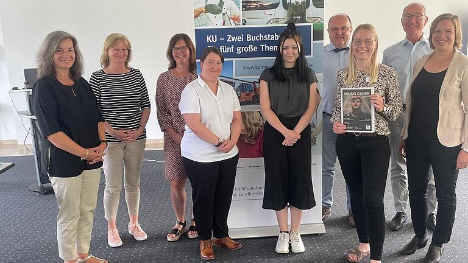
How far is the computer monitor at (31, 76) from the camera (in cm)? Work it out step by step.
Edges: (30, 68), (30, 88)
True size ≈ 23.4 cm
Size in pixels = 88 - 68 = 20 px
Focal length ≈ 370 px
Distance = focal length · true size / size in pixels = 370 · 23.4 / 20 = 432.9 cm
